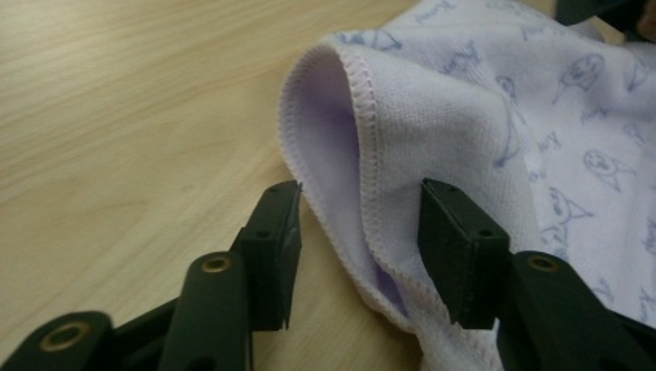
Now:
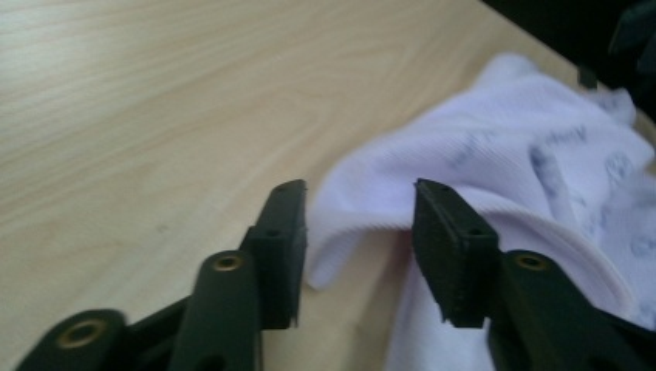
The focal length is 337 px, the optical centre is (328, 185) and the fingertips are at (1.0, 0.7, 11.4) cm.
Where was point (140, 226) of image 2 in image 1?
[165, 185]
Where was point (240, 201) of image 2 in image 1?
[269, 161]
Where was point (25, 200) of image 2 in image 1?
[45, 155]
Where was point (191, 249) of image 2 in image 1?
[218, 210]
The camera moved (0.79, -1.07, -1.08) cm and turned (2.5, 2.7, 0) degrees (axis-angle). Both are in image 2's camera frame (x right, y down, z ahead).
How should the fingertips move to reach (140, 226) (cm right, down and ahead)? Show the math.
Same point in image 1: (165, 185)
Lens distortion: small
With the camera's turn undone = (165, 185) rotated by (-2.5, -2.7, 0) degrees = (145, 200)
Shift in y = 200 - 226 = -26 px
Pixels from centre = 200 - 185 = 15 px
Depth = (focal length * move down - pixels from centre * move ahead) / shift = (337 * (-1.07) - 15 * (-1.08)) / (-26) = (-360.59 - (-16.2)) / (-26) = -344.39 / (-26) = 13.2 cm
Right of the camera = (x - centre x) * depth / focal length = (140 - 328) * 13.2 / 337 = -7.4 cm
Down from the camera = (y - centre y) * depth / focal length = (226 - 185) * 13.2 / 337 = 1.6 cm
Offset = (right, down, depth) - fingertips = (-7.4, 1.6, 13.2) - (1.0, 0.7, 11.4) = (-8.4, 0.9, 1.8) cm
Between the fingers? no
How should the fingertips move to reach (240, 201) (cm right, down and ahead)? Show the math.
Same point in image 1: (269, 161)
Lens distortion: small
With the camera's turn undone = (269, 161) rotated by (-2.5, -2.7, 0) degrees = (253, 176)
Shift in y = 176 - 201 = -25 px
Pixels from centre = 176 - 185 = -9 px
Depth = (focal length * move down - pixels from centre * move ahead) / shift = (337 * (-1.07) - (-9) * (-1.08)) / (-25) = (-360.59 - 9.72) / (-25) = -370.31 / (-25) = 14.8 cm
Right of the camera = (x - centre x) * depth / focal length = (240 - 328) * 14.8 / 337 = -3.9 cm
Down from the camera = (y - centre y) * depth / focal length = (201 - 185) * 14.8 / 337 = 0.7 cm
Offset = (right, down, depth) - fingertips = (-3.9, 0.7, 14.8) - (1.0, 0.7, 11.4) = (-4.9, 0.0, 3.4) cm
Between the fingers? no
